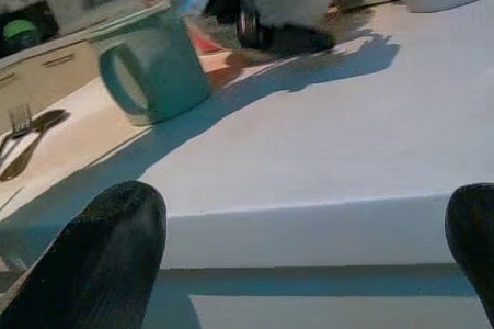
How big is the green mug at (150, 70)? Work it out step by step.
True span ≈ 8.6 cm
Edges: (129, 16), (170, 118)
Span in the image = √((170 - 129)² + (118 - 16)²) = 110 px
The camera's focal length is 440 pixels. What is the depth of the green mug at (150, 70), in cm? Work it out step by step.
Depth = focal length × true span / span in the image = 440 × 8.6 / 110 = 34.4 cm
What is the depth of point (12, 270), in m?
0.31
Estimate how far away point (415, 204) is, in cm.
17.4
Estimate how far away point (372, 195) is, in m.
0.18
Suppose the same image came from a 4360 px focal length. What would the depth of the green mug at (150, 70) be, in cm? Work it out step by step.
Depth = focal length × true span / span in the image = 4360 × 8.6 / 110 = 340.9 cm
